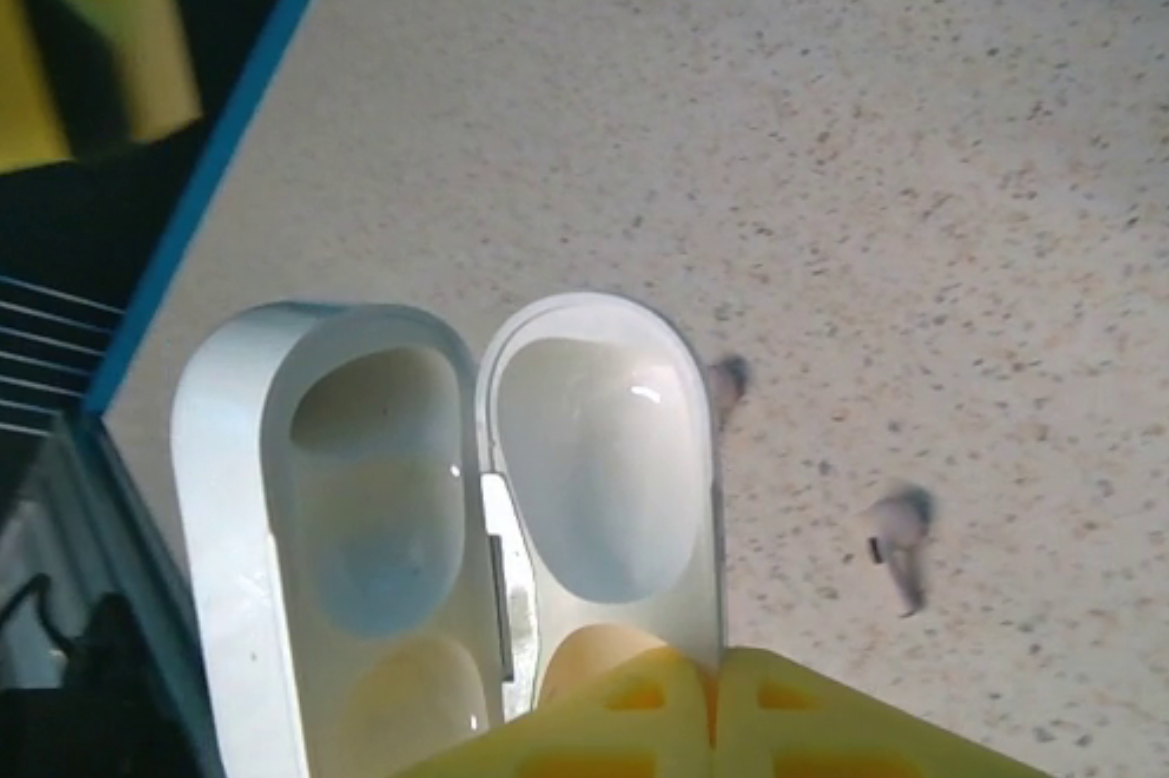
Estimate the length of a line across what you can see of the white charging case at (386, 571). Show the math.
Actual size ≈ 4.7 cm
Edges: (197, 602), (718, 519)
Apparent size = sqrt((718 - 197)^2 + (602 - 519)^2) = 528 px
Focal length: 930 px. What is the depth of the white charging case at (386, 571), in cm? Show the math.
Depth = focal length * actual size / apparent size = 930 * 4.7 / 528 = 8.3 cm
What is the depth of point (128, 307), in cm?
70.2
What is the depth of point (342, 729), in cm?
7.9
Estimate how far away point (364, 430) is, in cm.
8.2
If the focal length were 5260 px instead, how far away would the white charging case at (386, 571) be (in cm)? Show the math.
Depth = focal length * actual size / apparent size = 5260 * 4.7 / 528 = 46.8 cm
